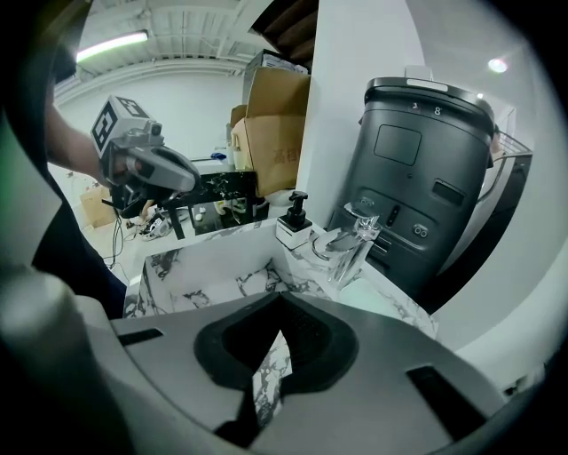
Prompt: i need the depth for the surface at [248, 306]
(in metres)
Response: 0.078

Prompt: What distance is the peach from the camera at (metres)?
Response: peach not found

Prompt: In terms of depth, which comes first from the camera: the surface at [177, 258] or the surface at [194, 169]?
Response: surface at [194, 169]

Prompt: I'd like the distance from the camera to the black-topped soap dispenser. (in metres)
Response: 0.317

